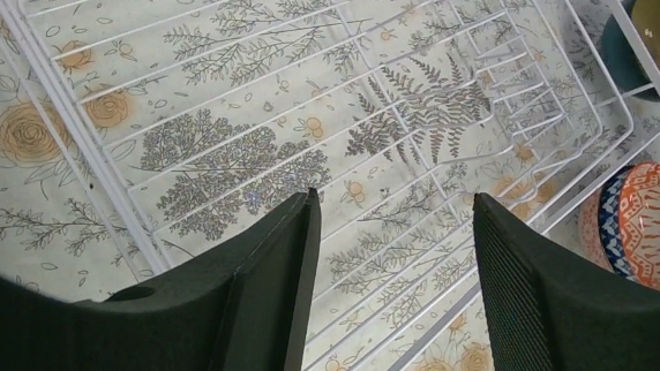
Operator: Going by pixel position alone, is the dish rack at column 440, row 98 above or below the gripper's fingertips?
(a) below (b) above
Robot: (b)
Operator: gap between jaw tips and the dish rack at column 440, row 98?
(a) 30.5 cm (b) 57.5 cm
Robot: (a)
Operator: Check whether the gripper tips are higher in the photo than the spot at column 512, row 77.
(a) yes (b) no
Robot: (b)
